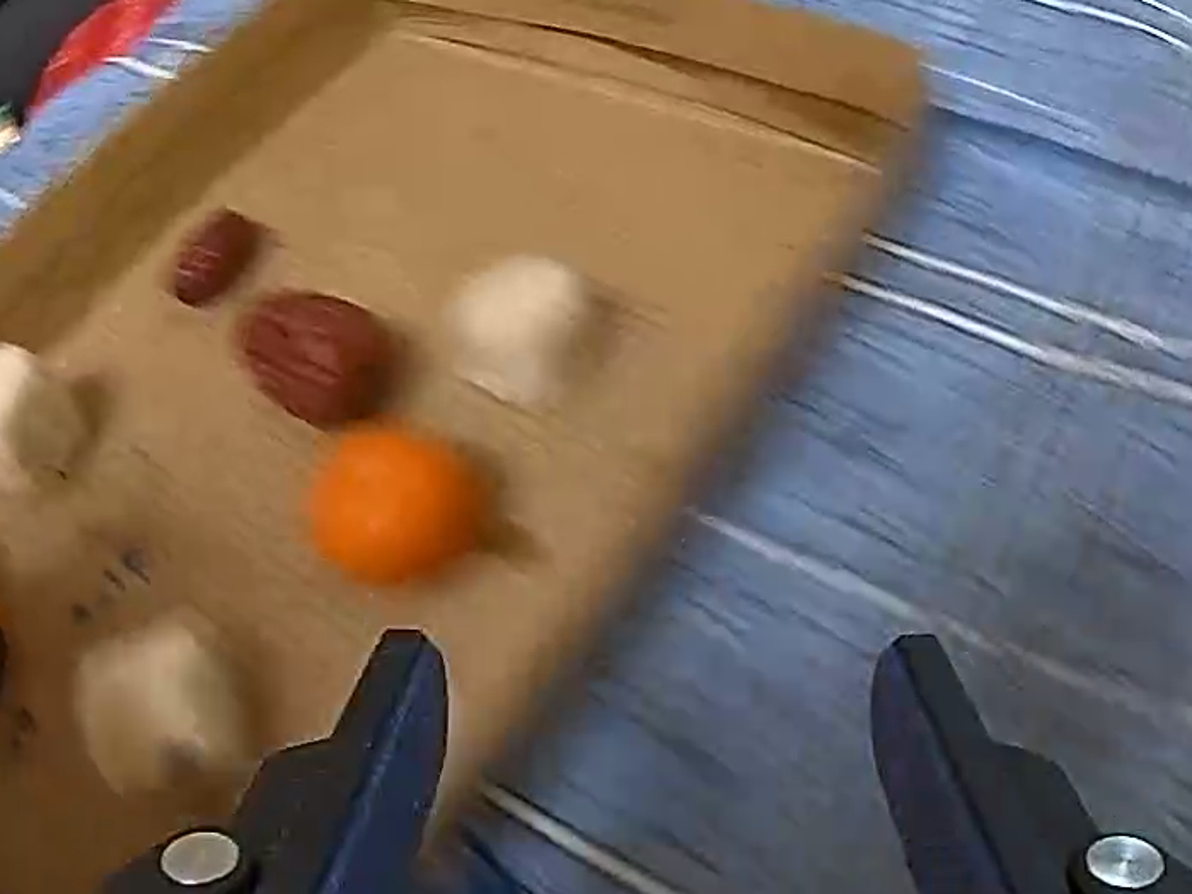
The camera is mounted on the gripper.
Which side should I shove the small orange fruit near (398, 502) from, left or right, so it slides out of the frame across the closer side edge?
right

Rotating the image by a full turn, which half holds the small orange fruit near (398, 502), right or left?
left

